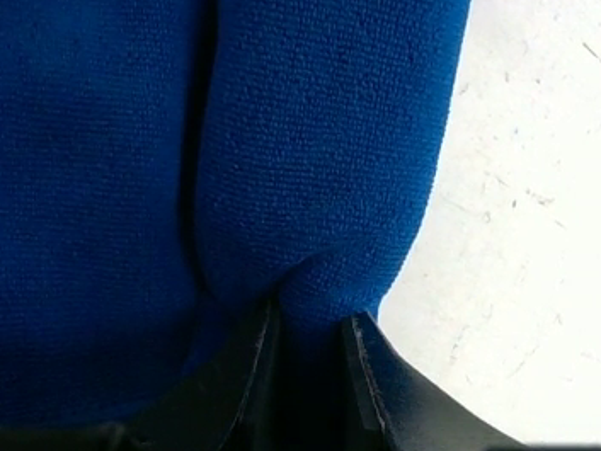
1. How far is pixel (523, 92) to pixel (516, 342), in cm? No need to be exact.
9 centimeters
2. Estimate the depth separation of pixel (516, 342) relative to pixel (399, 130). (in cm) No need to be exact.
10 centimeters
3. Could you estimate how far pixel (184, 108) is from the camera, in cm? No need to be exact.
15 centimeters
4. How far is pixel (53, 358) from me, looking through this camera, in cm? No need to be exact.
14 centimeters
5. What depth does the camera see pixel (523, 92) at, in cm? No need to be exact.
22 centimeters
6. Let me know the depth of pixel (266, 155). (in cm) No need to be exact.
13 centimeters
